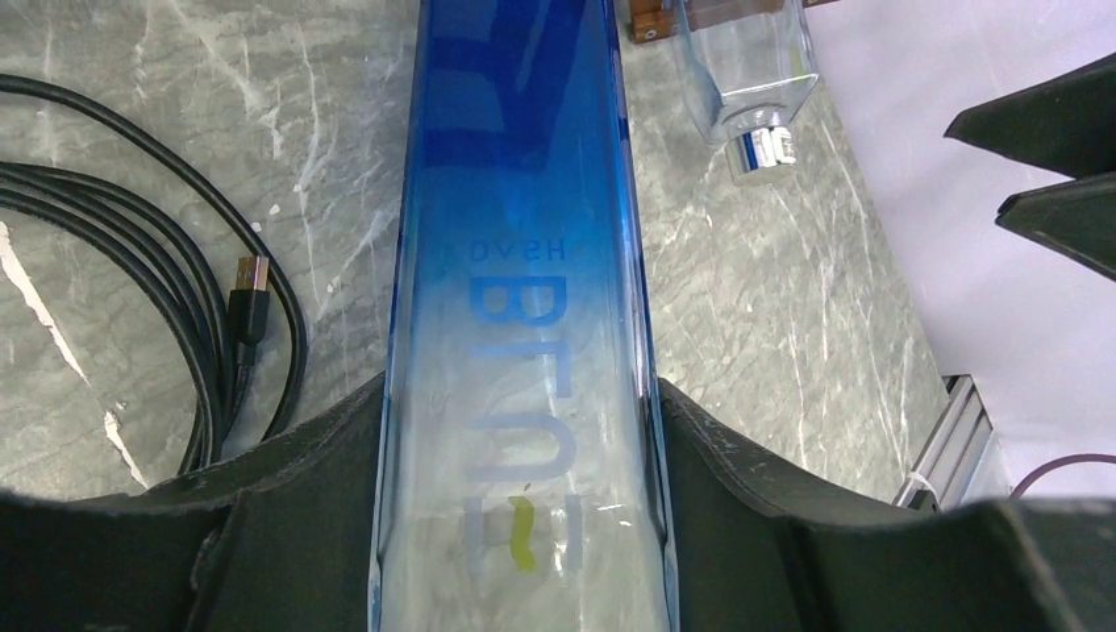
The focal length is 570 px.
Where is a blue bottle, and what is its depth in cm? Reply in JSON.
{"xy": [521, 545], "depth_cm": 10.7}
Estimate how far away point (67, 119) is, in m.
0.189
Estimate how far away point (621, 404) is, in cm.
12.0
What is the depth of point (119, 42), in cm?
20.2
